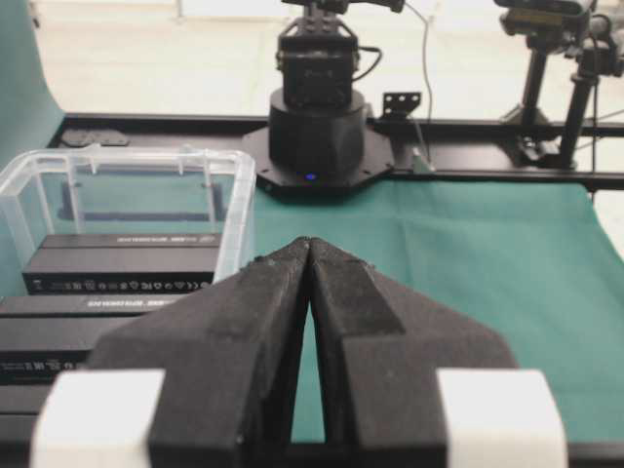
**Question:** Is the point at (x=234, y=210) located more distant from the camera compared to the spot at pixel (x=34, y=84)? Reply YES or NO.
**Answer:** NO.

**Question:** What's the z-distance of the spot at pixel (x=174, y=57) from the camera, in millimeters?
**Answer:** 2873 millimetres.

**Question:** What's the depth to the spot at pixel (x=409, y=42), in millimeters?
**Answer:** 3108 millimetres.

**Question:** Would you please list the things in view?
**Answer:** Gripper fingers, clear plastic bin, dark boxes, green cloth, black robot base, metal stands, cables

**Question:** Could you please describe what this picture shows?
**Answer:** A gripper's dark fingers reach over a table covered with a green cloth, with a clear plastic bin and dark boxes on the left and a black robot arm base at the back.

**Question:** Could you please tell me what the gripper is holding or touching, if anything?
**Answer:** The gripper doesn't appear to be holding anything, as its fingertips are closed together.

